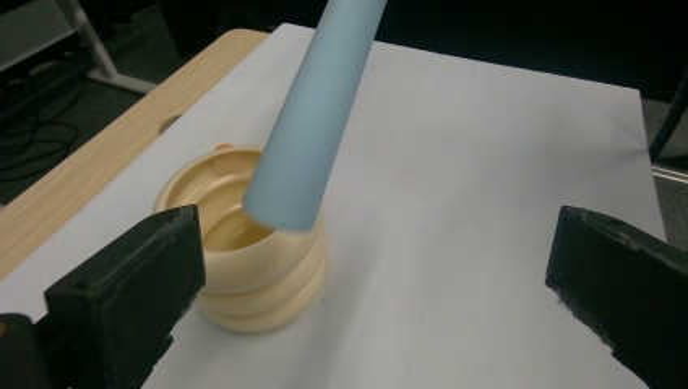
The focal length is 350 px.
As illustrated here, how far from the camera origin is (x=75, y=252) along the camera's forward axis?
298 mm

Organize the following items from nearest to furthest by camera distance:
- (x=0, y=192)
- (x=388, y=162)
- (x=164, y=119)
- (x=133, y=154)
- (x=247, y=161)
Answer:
(x=247, y=161)
(x=388, y=162)
(x=133, y=154)
(x=164, y=119)
(x=0, y=192)

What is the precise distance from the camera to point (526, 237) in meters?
0.31

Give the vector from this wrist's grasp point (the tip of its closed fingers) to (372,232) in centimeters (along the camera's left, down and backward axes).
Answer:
(-1.5, 2.6, -19.8)

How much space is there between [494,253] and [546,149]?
0.504 feet

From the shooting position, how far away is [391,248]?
0.30 m

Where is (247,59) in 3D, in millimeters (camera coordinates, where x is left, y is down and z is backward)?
(135, -189, -490)

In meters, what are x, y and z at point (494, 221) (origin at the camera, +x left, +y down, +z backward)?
(-0.136, 0.024, -0.319)

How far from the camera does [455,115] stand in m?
0.41

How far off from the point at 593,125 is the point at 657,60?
0.849ft

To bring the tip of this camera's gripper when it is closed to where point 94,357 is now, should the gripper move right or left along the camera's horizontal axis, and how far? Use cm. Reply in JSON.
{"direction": "left", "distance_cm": 4.6}

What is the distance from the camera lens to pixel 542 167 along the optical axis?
0.36 m

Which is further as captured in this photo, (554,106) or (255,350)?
(554,106)

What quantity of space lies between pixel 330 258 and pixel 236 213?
85 millimetres

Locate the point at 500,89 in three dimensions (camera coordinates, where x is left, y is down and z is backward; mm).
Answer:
(-197, -132, -442)

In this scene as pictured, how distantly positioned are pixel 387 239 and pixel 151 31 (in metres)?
2.21

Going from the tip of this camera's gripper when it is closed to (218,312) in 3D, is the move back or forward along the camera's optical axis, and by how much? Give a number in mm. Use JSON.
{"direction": "forward", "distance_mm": 110}

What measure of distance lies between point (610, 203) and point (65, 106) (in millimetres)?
1950

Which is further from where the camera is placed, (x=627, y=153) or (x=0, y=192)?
(x=0, y=192)

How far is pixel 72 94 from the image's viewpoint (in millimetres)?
1587

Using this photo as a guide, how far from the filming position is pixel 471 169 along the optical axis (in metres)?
0.36

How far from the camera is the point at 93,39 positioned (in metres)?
1.53

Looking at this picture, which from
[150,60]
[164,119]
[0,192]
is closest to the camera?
[164,119]

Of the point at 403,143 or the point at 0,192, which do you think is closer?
the point at 403,143

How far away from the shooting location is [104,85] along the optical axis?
1637mm

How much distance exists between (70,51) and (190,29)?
82.0 centimetres

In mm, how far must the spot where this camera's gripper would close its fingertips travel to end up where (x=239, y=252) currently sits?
99
